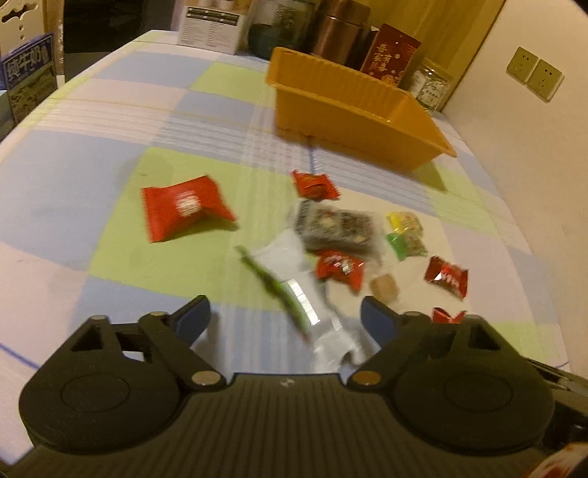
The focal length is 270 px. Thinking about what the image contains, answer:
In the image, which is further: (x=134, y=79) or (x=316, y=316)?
(x=134, y=79)

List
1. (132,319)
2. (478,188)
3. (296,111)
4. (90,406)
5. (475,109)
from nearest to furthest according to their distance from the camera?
1. (90,406)
2. (132,319)
3. (296,111)
4. (478,188)
5. (475,109)

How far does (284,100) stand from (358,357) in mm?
263

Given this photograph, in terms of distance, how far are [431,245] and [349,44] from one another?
471mm

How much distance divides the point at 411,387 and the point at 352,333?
11.8cm

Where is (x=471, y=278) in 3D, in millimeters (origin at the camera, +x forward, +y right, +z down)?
(266, 217, 54)

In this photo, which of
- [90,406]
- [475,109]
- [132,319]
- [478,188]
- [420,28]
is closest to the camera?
[90,406]

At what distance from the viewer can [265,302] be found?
18.3cm

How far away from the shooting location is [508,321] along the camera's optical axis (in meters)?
0.241

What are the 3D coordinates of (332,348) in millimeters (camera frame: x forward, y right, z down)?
(160, 29, 73)

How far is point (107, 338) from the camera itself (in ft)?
0.228

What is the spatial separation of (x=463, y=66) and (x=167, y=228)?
0.847m

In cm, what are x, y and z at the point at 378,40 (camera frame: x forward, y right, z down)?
(46.8, 20.2, -42.0)

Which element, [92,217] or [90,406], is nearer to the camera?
[90,406]

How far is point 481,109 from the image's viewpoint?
0.531 metres

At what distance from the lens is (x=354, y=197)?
11.22 inches

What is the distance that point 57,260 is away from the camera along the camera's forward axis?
0.143 meters

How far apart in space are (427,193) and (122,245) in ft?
1.185

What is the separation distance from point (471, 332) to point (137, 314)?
0.173 metres

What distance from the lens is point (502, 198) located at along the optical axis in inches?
18.27

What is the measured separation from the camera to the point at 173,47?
429 millimetres

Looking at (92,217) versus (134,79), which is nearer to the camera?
(92,217)

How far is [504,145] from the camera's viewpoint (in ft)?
1.517
